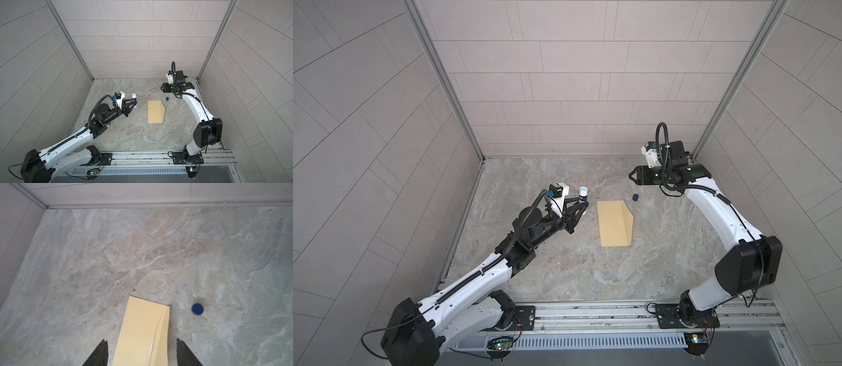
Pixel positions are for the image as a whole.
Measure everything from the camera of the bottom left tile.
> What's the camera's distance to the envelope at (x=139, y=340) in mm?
320
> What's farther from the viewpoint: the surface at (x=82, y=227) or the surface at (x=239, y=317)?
surface at (x=82, y=227)
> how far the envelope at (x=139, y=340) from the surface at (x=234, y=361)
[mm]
214
